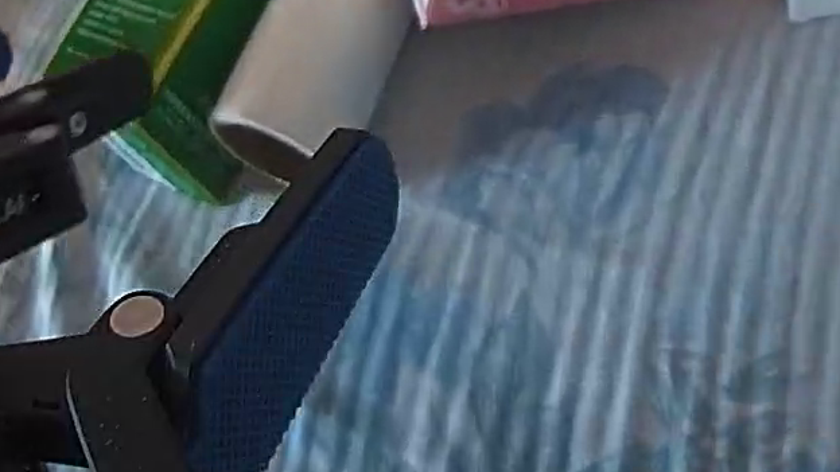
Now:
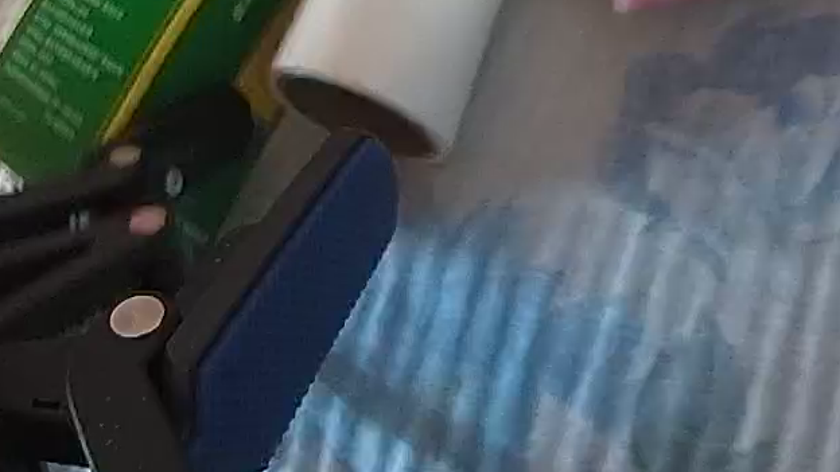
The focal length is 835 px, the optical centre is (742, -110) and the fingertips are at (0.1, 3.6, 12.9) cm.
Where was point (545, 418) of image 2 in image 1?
[405, 380]
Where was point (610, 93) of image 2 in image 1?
[454, 135]
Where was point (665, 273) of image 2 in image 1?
[492, 267]
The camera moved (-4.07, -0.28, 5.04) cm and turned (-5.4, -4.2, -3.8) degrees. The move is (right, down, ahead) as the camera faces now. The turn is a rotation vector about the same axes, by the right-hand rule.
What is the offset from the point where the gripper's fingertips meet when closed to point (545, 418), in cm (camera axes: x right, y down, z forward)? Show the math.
Match in image 1: (405, 380)
Lens distortion: too large to triangulate
Estimated depth: about 13.7 cm
Right of the camera: about -3.9 cm
Down from the camera: about 10.4 cm
From the fingertips = (right, down, depth) - fingertips = (-3.9, 10.4, 13.7) - (0.1, 3.6, 12.9) = (-4.0, 6.8, 0.8) cm
Is that point where the fingertips would close? no
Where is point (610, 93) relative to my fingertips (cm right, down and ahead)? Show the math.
Match in image 1: (454, 135)
Lens distortion: too large to triangulate
Estimated depth: about 18.6 cm
Right of the camera: about -3.0 cm
Down from the camera: about 4.7 cm
From the fingertips = (right, down, depth) - fingertips = (-3.0, 4.7, 18.6) - (0.1, 3.6, 12.9) = (-3.1, 1.1, 5.7) cm
Is that point where the fingertips would close? no
